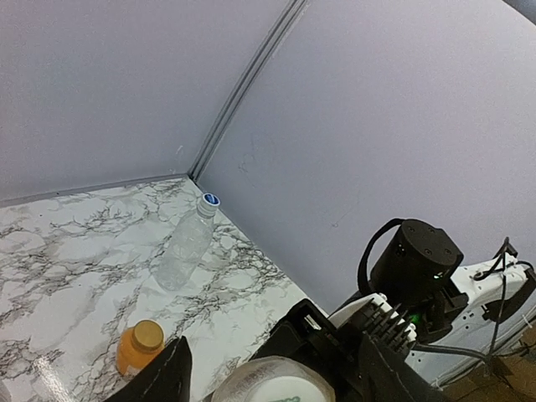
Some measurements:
- After mirroring the image top-to-bottom, which would appear higher, the white cap at [209, 203] or the orange bottle at [140, 345]?
- the orange bottle
- Were the photo printed and hung upside down on a wall, which of the orange bottle at [140, 345] or the white cap at [209, 203] would be seen nearer the ceiling?
- the orange bottle
- Turned upside down by a half turn, would the image show the orange bottle at [140, 345] in its right half?
- yes
- Would the white cap at [209, 203] need a longer hook than the orange bottle at [140, 345] to pull it in to the camera?
- yes
- Where would you grab the orange bottle at [140, 345], its right or left side, to pull it in toward the middle of the image?
- right
